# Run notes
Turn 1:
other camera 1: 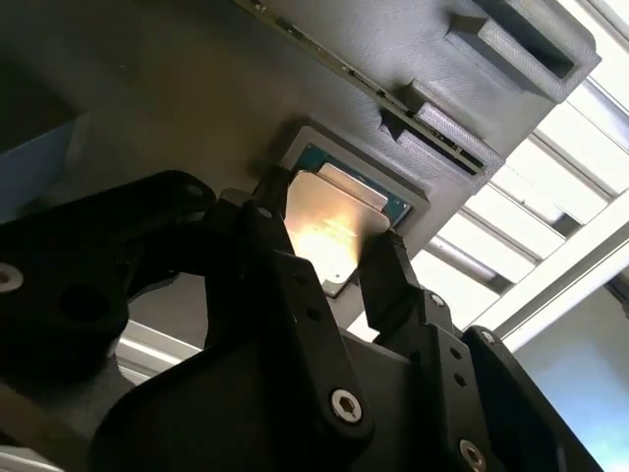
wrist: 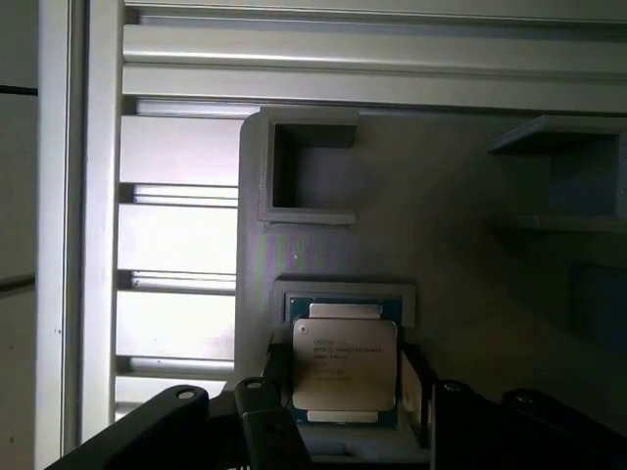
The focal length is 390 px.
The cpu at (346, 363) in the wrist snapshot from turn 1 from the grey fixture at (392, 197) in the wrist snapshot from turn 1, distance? 3 inches
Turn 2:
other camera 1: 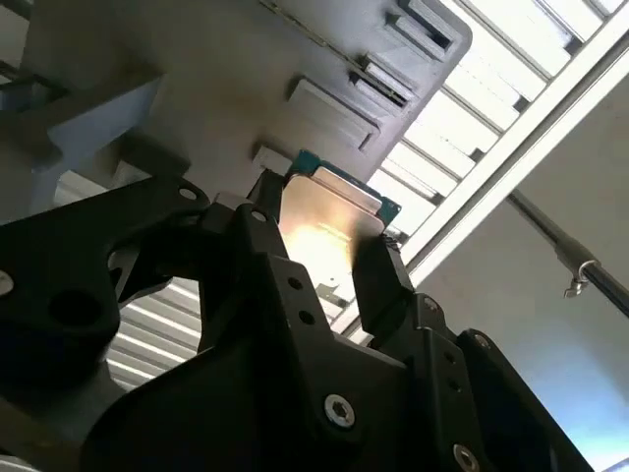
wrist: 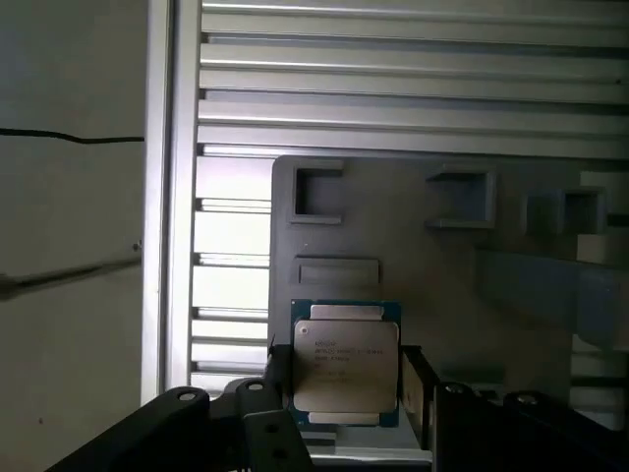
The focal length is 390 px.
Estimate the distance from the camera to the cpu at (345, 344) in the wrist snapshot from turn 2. 6 inches
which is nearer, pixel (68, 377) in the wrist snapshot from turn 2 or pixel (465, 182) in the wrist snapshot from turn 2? pixel (465, 182) in the wrist snapshot from turn 2
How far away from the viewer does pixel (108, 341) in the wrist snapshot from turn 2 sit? 44 inches
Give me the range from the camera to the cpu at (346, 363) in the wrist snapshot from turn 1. 6 inches
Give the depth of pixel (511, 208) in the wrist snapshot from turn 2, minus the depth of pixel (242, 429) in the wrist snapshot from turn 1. 7 inches
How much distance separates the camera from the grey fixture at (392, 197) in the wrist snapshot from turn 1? 7 inches
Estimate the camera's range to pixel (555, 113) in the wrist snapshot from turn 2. 11 inches
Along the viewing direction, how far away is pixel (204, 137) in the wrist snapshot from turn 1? 7 inches
